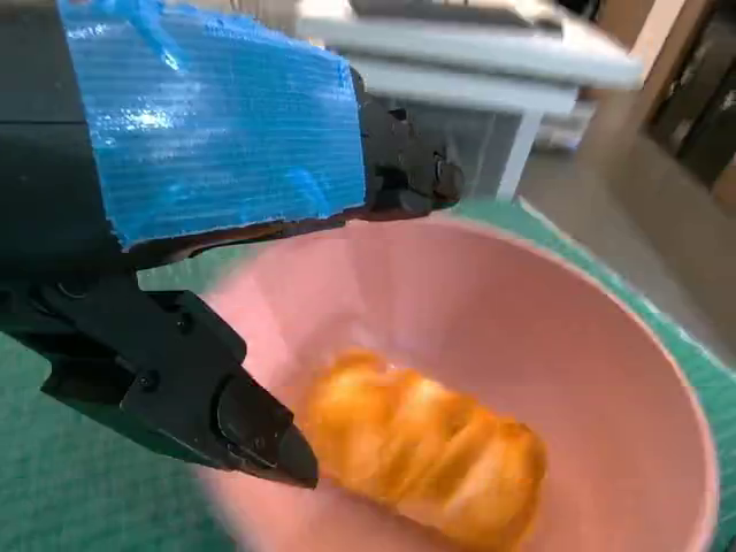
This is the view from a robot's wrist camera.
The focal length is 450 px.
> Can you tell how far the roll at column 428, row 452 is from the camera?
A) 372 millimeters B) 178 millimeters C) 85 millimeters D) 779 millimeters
B
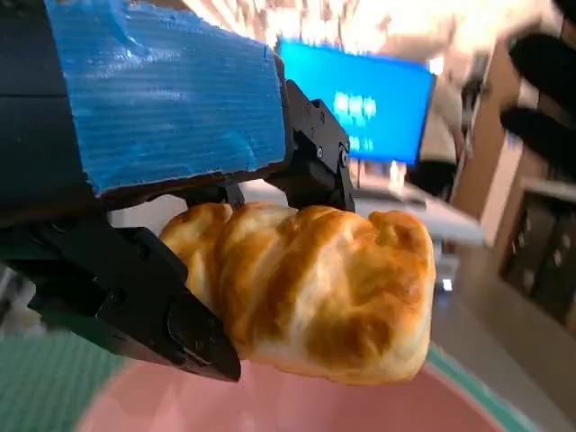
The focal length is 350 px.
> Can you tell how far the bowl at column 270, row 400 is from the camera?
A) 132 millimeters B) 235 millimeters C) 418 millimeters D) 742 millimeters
B
